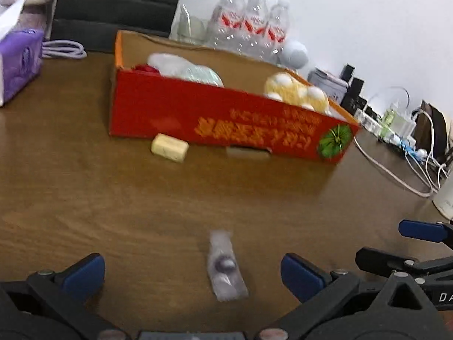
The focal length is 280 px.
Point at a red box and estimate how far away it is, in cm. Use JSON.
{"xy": [150, 105], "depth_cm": 24.7}
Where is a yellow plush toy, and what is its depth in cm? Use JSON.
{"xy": [282, 86], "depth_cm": 36.4}
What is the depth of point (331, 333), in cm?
5.6
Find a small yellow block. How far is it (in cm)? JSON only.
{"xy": [173, 148], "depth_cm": 25.4}
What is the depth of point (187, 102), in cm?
25.2
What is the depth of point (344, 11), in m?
0.595
